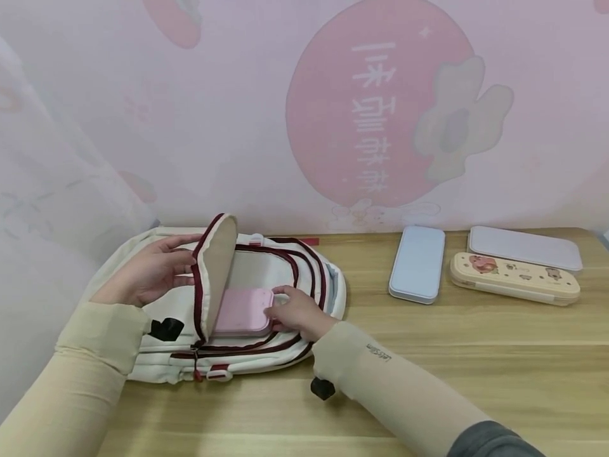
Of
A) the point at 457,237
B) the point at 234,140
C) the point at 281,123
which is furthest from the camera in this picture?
the point at 457,237

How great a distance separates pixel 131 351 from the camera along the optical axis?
360 millimetres

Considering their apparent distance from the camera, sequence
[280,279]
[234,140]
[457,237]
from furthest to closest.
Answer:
1. [457,237]
2. [280,279]
3. [234,140]

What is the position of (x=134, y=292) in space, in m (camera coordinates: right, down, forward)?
(-0.203, 0.086, 0.389)

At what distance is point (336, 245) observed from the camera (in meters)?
0.711

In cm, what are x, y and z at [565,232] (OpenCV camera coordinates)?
(58.5, 0.9, 64.4)

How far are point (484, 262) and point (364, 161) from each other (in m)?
0.317

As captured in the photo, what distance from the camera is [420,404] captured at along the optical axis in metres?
0.318

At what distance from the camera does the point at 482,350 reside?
0.475 meters

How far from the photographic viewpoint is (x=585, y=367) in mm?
432

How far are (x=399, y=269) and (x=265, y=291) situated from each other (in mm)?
260

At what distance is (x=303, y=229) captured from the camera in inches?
28.21

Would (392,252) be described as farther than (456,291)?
Yes

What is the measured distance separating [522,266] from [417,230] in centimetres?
21.1

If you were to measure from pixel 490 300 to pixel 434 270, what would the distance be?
0.115 metres

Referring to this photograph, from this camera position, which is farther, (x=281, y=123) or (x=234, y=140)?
(x=234, y=140)

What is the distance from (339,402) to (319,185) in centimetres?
40.7

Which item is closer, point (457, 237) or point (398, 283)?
point (398, 283)

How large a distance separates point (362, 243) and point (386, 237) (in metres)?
0.062

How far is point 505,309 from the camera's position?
1.720ft

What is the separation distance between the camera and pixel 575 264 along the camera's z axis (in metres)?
0.550

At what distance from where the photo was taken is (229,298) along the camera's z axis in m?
0.564

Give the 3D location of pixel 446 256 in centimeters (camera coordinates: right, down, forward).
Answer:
(30.6, 6.7, 63.9)
